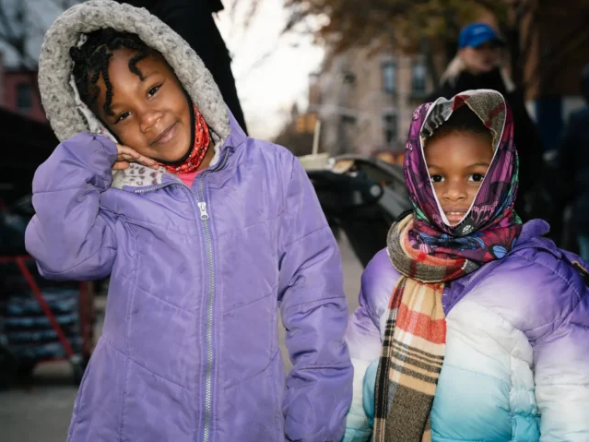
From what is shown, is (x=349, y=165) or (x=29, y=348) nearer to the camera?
(x=349, y=165)

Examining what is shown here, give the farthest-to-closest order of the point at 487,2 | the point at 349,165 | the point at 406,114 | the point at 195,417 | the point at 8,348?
the point at 406,114 > the point at 487,2 > the point at 8,348 > the point at 349,165 > the point at 195,417

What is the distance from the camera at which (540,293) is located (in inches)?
91.2

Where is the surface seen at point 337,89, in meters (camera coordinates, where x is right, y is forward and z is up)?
(3.30, 67.65, 10.03)

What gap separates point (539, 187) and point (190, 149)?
4260mm

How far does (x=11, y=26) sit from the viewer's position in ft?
59.6

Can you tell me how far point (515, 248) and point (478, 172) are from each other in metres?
0.24

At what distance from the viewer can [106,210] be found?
2.39 m

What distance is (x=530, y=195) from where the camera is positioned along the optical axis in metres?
5.27

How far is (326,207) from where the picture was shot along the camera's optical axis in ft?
13.2

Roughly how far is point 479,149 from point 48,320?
4754mm

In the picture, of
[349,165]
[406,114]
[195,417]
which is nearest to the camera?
[195,417]

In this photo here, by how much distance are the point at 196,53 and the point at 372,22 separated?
16619mm

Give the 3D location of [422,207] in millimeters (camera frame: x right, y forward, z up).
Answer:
(366, 2538, 39)

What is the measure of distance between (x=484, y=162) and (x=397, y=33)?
18029mm

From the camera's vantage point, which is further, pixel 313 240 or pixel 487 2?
pixel 487 2

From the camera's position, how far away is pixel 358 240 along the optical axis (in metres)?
4.20

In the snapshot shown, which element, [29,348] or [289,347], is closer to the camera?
[289,347]

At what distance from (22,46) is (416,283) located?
17.3m

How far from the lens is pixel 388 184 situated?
14.6 ft

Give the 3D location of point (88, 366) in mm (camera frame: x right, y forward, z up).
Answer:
(-534, 2303, -378)

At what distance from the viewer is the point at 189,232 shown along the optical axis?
2271 millimetres

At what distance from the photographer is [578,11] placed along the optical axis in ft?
75.7
